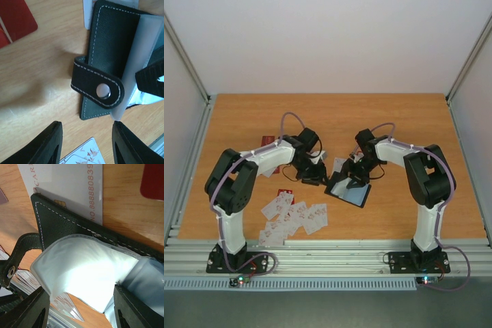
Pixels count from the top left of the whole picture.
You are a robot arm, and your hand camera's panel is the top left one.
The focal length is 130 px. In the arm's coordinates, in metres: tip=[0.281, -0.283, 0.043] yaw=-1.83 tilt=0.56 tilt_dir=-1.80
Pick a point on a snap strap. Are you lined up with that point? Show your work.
Snap strap: at (103, 90)
Where the gripper would land: (68, 105)
Error right in the image ≈ 0.007 m
Error up in the image ≈ 0.032 m
Image right, in the arm's axes = (cos(yaw), sin(yaw)) = (cos(-1.83), sin(-1.83)) = (-0.256, -0.967)
Image up, in the arm's axes = (-sin(yaw), cos(yaw)) = (0.967, -0.256)
Move = error right * image right + error up * image up = 0.007 * (-0.256, -0.967) + 0.032 * (0.967, -0.256) = (0.029, -0.015) m
Goal = tip + move = (0.281, -0.283) + (0.029, -0.015) = (0.310, -0.298) m
Distance to move = sqrt(0.029^2 + (-0.015)^2) = 0.033 m
Lined up (within 0.02 m)? 0.033 >= 0.02, so no
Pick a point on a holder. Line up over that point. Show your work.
Holder: at (2, 20)
Where the gripper would land: (68, 105)
Error right in the image ≈ -0.036 m
Error up in the image ≈ 0.070 m
Image right, in the arm's axes = (cos(yaw), sin(yaw)) = (cos(-1.83), sin(-1.83)) = (-0.256, -0.967)
Image up, in the arm's axes = (-sin(yaw), cos(yaw)) = (0.967, -0.256)
Move = error right * image right + error up * image up = -0.036 * (-0.256, -0.967) + 0.070 * (0.967, -0.256) = (0.077, 0.017) m
Goal = tip + move = (0.281, -0.283) + (0.077, 0.017) = (0.358, -0.266) m
Distance to move = sqrt(0.077^2 + 0.017^2) = 0.079 m
Already lined up (within 0.02 m)? 0.079 >= 0.02, so no
